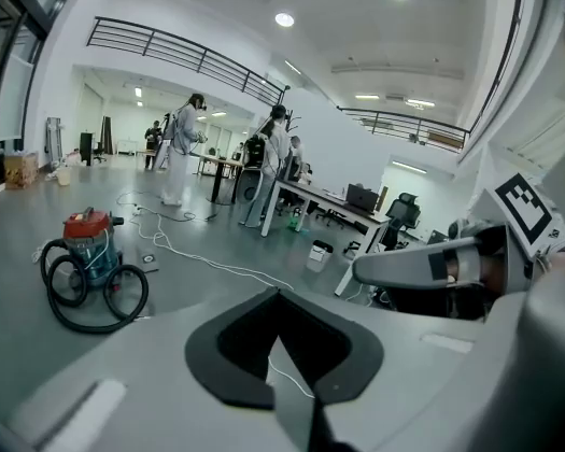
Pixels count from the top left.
* **farther target (pixel (197, 250), pixel (307, 251)):** Pixel (307, 251)
* **distance from pixel (203, 273) to pixel (307, 251):** 4 ft
* **Euclidean distance pixel (197, 250) to pixel (251, 178):** 3 ft
* **point-to-point distance pixel (272, 226)–pixel (254, 104):** 15 ft
* **pixel (192, 263) distance from lens:** 4 ft
* **greater camera distance (pixel (254, 104), pixel (251, 178)):** Pixel (254, 104)
* **farther from viewpoint pixel (272, 226) vs pixel (203, 273):** Pixel (272, 226)
